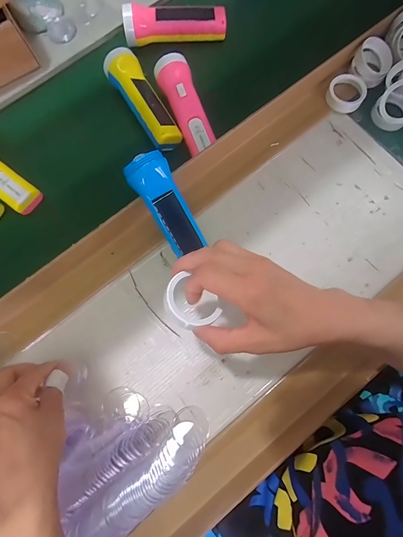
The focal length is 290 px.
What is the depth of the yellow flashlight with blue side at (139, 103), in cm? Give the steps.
Endpoints: (111, 50), (170, 150)
Actual size ≈ 17.5 cm
Size in the image = √((170 - 111)² + (150 - 50)²) = 116 px
Depth = focal length × actual size / size in the image = 290 × 17.5 / 116 = 43.8 cm
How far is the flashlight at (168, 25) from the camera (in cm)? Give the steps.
Endpoints: (123, 25), (226, 18)
Actual size ≈ 16.6 cm
Size in the image = √((226 - 123)² + (25 - 18)²) = 103 px
Depth = focal length × actual size / size in the image = 290 × 16.6 / 103 = 46.7 cm
